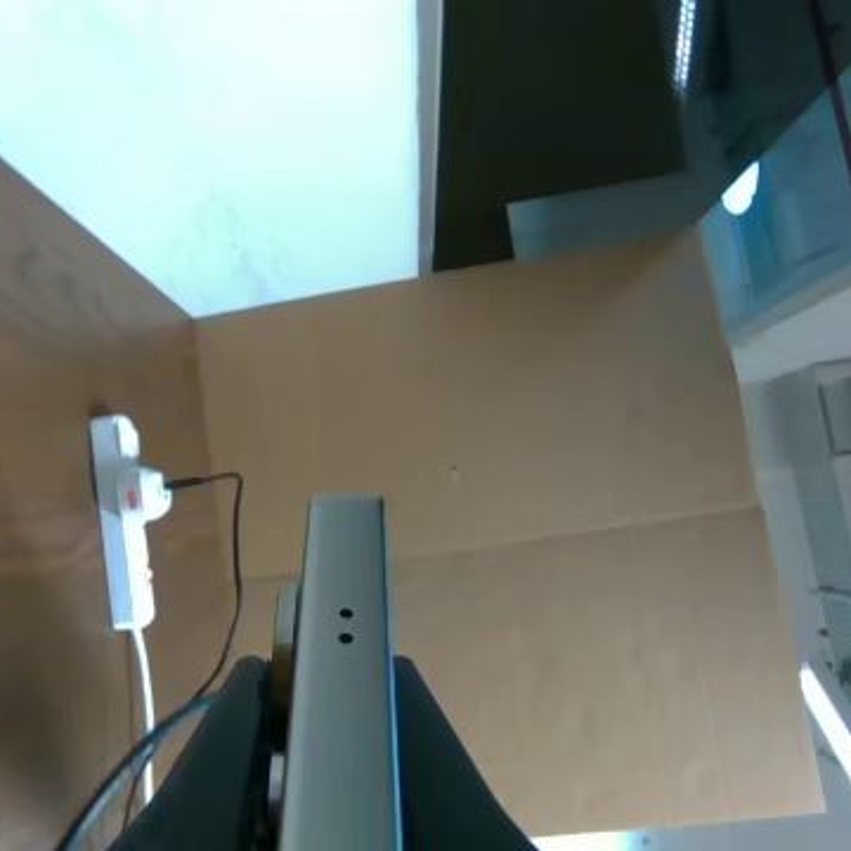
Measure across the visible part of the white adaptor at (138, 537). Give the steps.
True span ≈ 20.6 cm
Opposite edges: (123, 416), (150, 622)
Span in the image = √((150 - 123)² + (622 - 416)²) = 208 px
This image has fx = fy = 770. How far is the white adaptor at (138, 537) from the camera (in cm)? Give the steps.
Depth = focal length · true span / span in the image = 770 · 20.6 / 208 = 76.3 cm
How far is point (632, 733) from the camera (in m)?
1.029
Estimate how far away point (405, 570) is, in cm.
110.9
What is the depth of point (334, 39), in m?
0.556
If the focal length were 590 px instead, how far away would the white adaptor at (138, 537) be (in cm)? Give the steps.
Depth = focal length · true span / span in the image = 590 · 20.6 / 208 = 58.4 cm
